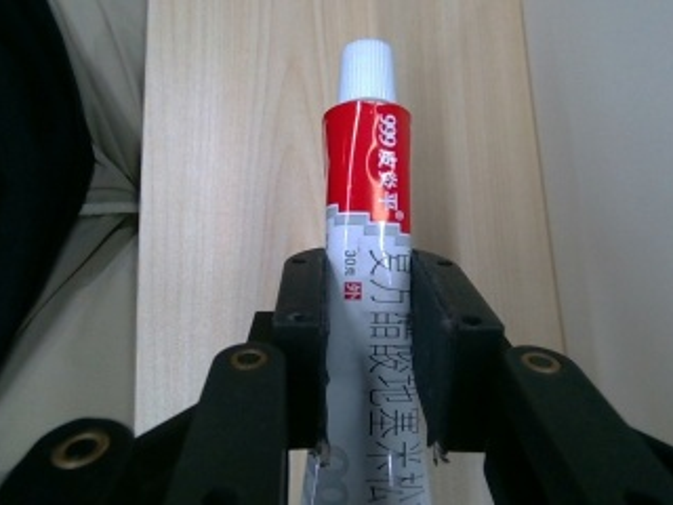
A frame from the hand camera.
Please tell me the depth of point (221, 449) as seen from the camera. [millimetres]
approx. 51 mm
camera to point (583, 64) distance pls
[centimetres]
approx. 20.4 cm
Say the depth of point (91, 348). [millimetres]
approx. 259 mm
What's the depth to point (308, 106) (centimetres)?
approx. 20.5 cm
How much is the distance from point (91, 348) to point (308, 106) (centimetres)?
approx. 18.5 cm
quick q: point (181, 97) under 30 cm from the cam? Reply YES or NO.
YES
